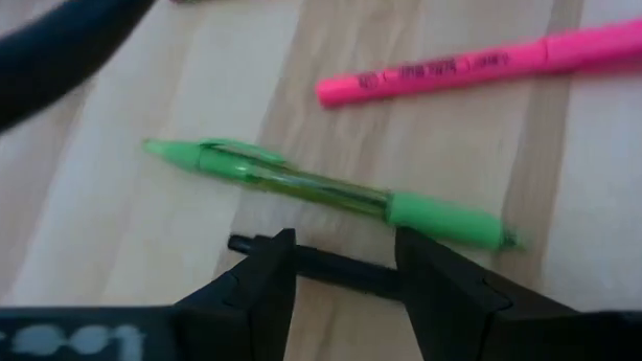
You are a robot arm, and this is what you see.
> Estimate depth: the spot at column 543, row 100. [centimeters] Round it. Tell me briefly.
That's 12 centimetres.
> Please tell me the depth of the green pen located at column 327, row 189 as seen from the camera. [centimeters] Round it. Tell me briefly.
Roughly 12 centimetres.
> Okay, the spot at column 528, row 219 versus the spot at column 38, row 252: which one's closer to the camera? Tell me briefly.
the spot at column 528, row 219
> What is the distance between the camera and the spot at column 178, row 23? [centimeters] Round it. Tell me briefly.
The spot at column 178, row 23 sits about 15 centimetres away.
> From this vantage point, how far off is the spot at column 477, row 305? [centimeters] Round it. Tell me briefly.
Looks like 6 centimetres.
